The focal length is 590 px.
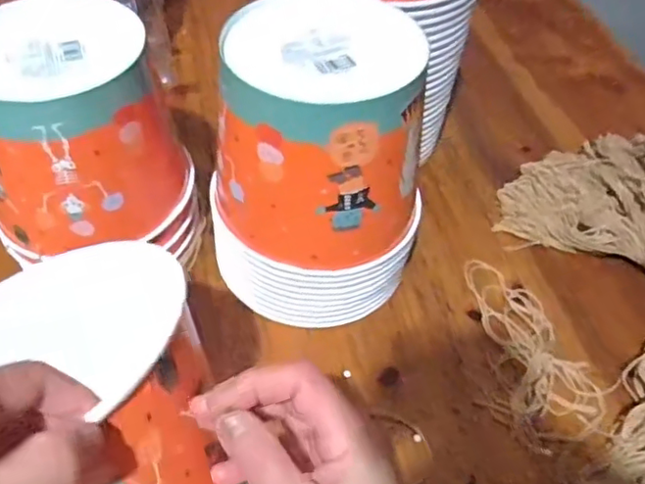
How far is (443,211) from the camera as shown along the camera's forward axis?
22.04 inches

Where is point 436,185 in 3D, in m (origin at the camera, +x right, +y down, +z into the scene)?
(0.110, -0.054, 0.581)

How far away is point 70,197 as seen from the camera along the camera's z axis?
410 mm

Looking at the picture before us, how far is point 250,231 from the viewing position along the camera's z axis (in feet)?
1.387

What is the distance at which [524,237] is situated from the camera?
1.794 ft

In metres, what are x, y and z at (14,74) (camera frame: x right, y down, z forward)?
(-0.207, -0.112, 0.390)

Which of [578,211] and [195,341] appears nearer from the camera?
[195,341]

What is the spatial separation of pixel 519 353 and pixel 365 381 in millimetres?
123

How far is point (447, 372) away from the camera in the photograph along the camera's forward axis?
0.459 meters

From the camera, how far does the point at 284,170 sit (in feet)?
1.218

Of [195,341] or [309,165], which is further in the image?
[309,165]

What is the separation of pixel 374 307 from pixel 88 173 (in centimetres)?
23.8

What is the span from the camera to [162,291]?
0.300 metres

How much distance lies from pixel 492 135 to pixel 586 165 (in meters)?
0.103

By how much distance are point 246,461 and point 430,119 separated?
38.9 centimetres

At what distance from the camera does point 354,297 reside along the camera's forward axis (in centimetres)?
47.1

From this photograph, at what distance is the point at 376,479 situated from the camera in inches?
10.19

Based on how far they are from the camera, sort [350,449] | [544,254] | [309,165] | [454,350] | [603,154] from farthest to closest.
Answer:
[603,154] > [544,254] > [454,350] > [309,165] > [350,449]

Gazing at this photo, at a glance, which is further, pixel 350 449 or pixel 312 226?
pixel 312 226

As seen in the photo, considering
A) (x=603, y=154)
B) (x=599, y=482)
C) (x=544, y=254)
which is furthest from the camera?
(x=603, y=154)

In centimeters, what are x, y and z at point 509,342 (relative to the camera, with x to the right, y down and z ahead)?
(14.7, 8.0, 47.6)

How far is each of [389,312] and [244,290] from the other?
0.398ft

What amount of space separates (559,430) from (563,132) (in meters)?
0.344
